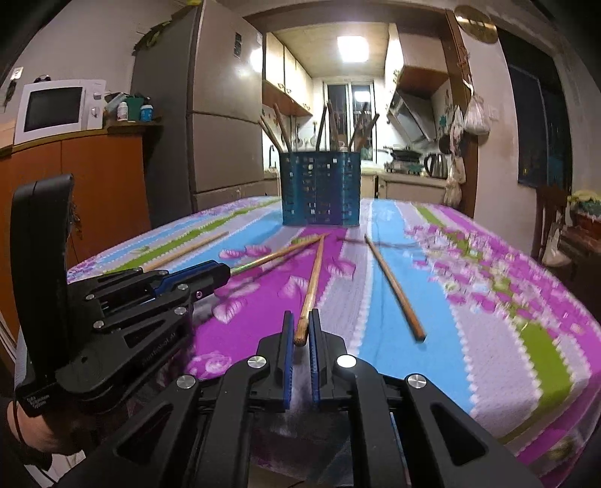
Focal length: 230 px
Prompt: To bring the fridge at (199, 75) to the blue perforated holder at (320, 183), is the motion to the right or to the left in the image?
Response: right

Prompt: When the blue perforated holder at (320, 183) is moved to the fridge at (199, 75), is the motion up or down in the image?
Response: up

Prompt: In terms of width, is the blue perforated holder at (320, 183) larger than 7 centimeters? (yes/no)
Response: yes

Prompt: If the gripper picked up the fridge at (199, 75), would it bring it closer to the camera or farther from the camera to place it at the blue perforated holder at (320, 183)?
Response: closer

